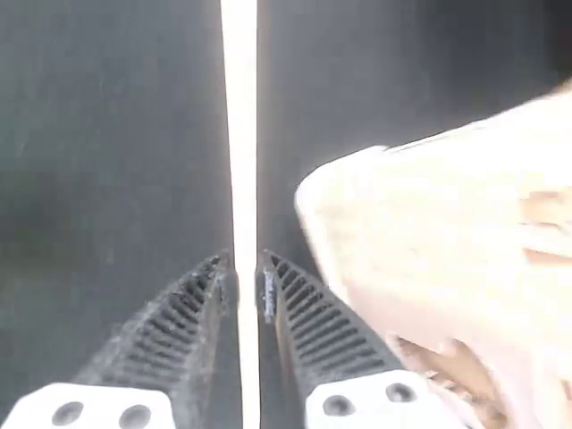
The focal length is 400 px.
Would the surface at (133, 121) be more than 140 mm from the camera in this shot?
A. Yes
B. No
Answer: A.
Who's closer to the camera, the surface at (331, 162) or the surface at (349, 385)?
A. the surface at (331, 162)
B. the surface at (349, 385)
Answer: B.
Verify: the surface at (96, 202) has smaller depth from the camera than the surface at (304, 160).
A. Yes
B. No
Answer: A.
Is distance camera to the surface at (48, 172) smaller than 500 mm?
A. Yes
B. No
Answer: A.
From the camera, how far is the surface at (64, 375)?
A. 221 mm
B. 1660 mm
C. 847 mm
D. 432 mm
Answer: A.
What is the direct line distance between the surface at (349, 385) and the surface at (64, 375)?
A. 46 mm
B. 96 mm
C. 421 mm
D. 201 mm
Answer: D.
